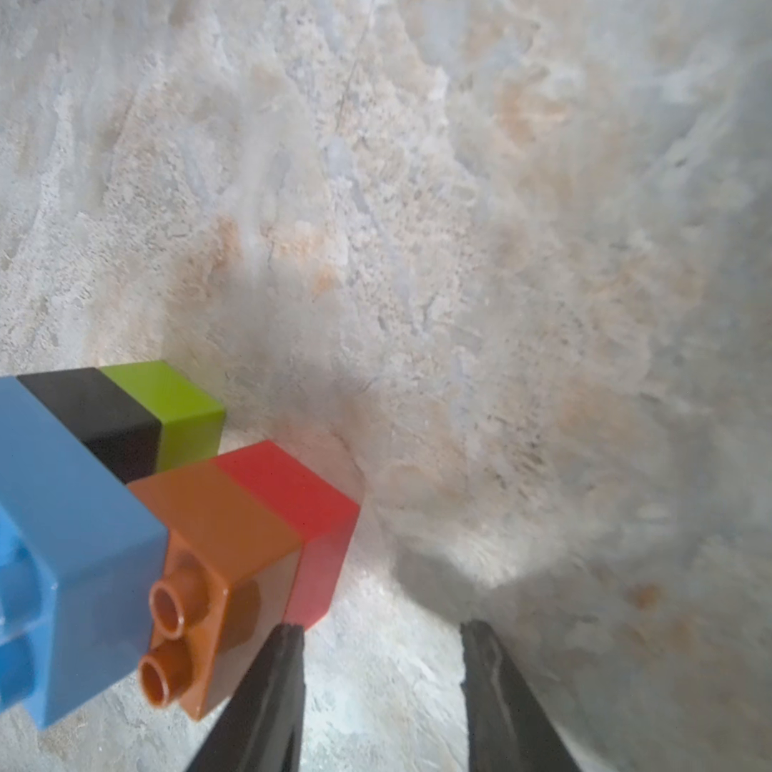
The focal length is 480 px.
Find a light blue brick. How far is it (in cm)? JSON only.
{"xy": [53, 541], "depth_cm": 7.8}
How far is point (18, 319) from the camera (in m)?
0.203
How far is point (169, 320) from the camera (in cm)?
14.7
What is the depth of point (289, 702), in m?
0.076
